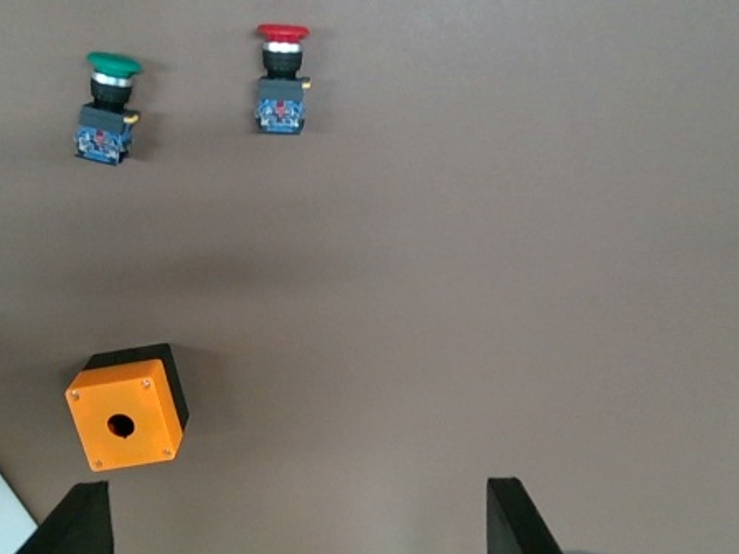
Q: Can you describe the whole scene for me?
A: Two push-button switches, one with a green cap and one with a red cap, are lying on a plain grey-brown surface. Below them on the left is an orange and black box with a round hole in its face. Two dark gripper fingers show at the bottom edge.
Q: How far into the scene is the green-capped button at x=109, y=107, counting from the camera in metres? A rough figure will do.
A: roughly 0.47 meters
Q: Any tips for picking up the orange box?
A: Grip it across two opposite sides and keep the fingers clear of the hole in its face.
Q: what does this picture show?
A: It's a gripper camera view of a green-capped button, a red-capped button and an orange box with a hole, all on a plain grey-brown surface.
Q: How much extra distance from the camera does the table at x=299, y=511 have compared with the orange box at x=127, y=406 in metres? A rough figure will do.
A: roughly 0.12 meters
Q: How much distance separates the camera from the red-capped button at x=281, y=73 in metres? A rough figure will do.
A: roughly 0.47 meters
